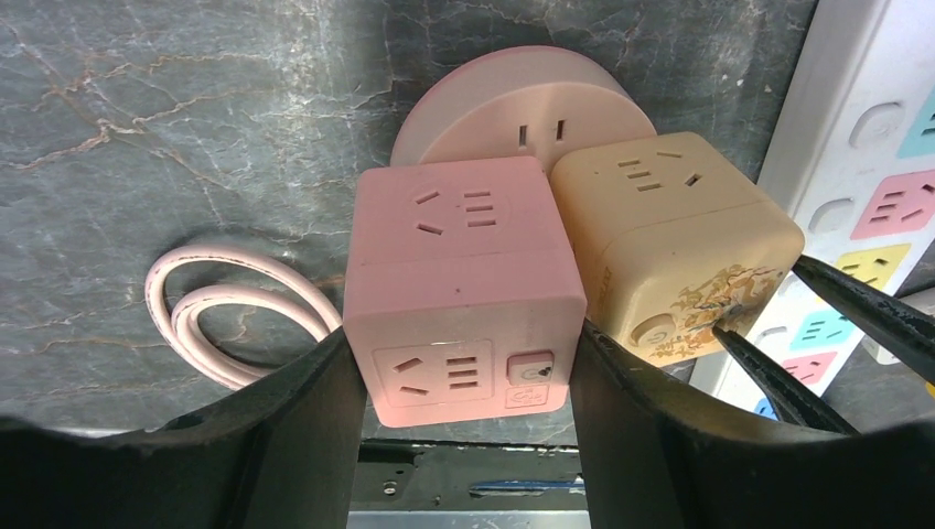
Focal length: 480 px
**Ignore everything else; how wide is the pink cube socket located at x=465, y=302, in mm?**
56 mm

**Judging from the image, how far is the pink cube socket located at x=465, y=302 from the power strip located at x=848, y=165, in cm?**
16.8 cm

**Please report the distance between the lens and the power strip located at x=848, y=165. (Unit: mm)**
182 mm

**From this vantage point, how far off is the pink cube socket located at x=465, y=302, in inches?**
4.4 in

